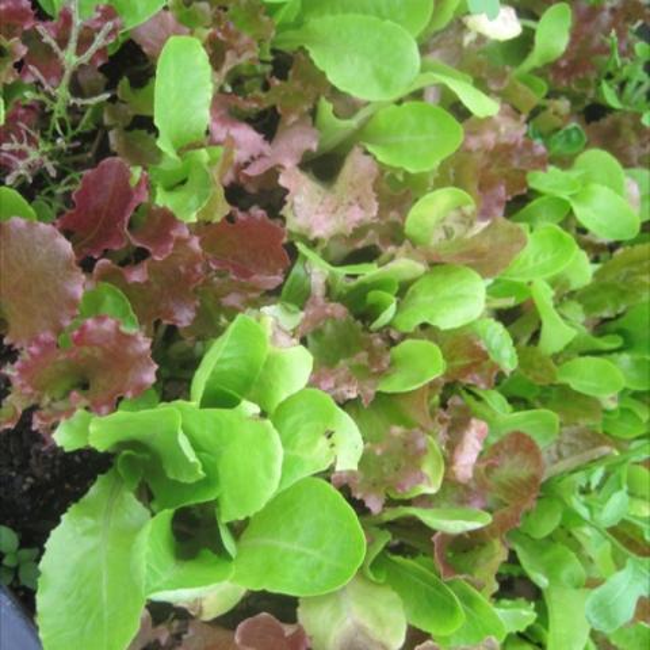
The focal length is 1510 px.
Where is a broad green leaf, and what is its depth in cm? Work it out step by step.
Location: (359, 53)
Edges: (282, 33), (417, 71)
Size in the image = sqrt((417 - 282)^2 + (71 - 33)^2) = 140 px
True size: about 6.1 cm
Distance from the camera = focal length * true size / size in the image = 1510 * 6.1 / 140 = 65.8 cm
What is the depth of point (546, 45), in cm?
74.9
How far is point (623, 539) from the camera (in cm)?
75.8
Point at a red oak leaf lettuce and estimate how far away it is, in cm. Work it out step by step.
Location: (84, 370)
Edges: (15, 387), (149, 354)
Size in the image = sqrt((149 - 15)^2 + (387 - 354)^2) = 138 px
True size: about 5.4 cm
Distance from the camera = focal length * true size / size in the image = 1510 * 5.4 / 138 = 59.1 cm
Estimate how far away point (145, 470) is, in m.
0.621
